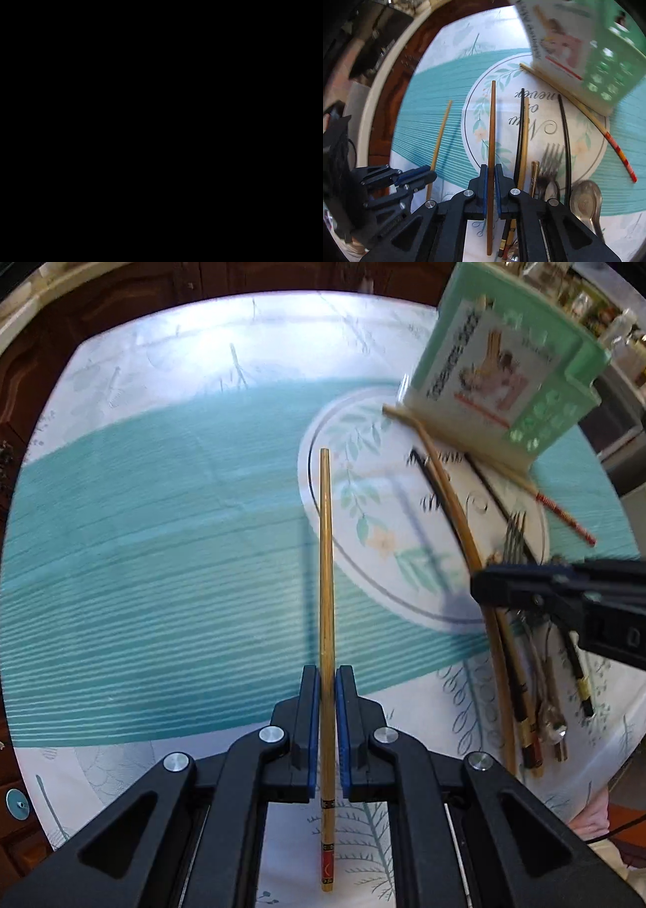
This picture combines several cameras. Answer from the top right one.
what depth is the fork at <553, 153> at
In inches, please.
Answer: 5 in
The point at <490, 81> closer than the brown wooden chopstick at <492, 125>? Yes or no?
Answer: No
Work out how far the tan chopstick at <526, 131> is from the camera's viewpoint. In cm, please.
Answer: 13 cm
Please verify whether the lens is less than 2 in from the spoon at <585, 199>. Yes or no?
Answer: No
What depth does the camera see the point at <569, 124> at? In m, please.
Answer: 0.11 m
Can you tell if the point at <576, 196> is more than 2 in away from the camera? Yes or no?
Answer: Yes
